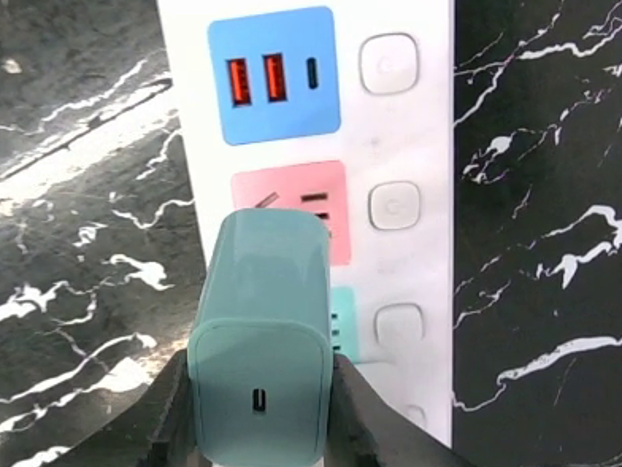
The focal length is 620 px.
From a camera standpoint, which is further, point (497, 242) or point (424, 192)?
point (497, 242)

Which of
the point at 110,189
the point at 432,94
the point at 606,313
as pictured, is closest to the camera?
the point at 432,94

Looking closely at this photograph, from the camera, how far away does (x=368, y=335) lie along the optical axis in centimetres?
20.8

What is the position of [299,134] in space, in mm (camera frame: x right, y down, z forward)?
(-4, -28, 180)

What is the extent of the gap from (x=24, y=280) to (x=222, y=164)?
0.10 meters

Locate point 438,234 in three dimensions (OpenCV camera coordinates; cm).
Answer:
(3.9, 0.0, 19.5)

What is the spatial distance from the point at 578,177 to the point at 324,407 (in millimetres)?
148

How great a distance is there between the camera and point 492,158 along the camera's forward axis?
0.720ft

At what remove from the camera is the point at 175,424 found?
106 mm

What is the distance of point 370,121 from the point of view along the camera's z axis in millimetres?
180

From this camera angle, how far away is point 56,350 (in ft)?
0.78

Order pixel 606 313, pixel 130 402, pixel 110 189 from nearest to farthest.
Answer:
pixel 130 402
pixel 110 189
pixel 606 313

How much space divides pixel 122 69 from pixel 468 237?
0.13 meters

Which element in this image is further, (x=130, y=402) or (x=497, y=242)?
(x=497, y=242)

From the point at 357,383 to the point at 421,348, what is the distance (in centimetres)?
9.4

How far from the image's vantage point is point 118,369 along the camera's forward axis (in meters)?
0.24

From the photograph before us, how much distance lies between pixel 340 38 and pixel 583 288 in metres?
0.14

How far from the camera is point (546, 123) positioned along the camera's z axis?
0.22 metres

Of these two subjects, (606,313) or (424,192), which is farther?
(606,313)

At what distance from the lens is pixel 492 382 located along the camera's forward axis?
25.6 centimetres

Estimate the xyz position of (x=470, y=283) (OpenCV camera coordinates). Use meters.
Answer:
(0.060, 0.019, 0.237)

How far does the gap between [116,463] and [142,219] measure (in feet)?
0.47

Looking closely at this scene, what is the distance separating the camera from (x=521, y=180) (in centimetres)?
22.3
